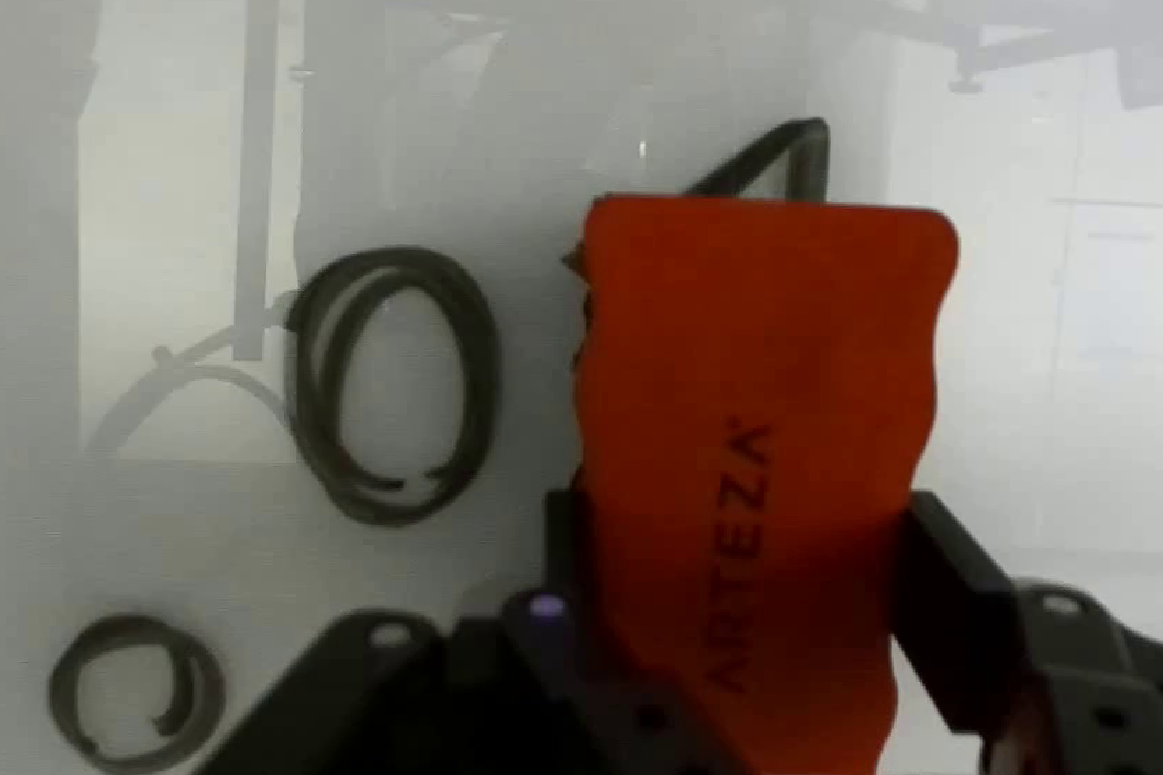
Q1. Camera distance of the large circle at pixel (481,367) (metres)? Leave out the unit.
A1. 0.192

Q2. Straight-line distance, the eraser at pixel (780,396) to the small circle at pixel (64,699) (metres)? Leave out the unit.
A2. 0.148

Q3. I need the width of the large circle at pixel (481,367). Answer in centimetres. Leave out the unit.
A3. 4.1

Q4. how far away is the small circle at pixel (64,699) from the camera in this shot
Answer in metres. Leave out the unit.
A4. 0.200

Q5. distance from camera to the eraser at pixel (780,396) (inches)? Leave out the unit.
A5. 6.0

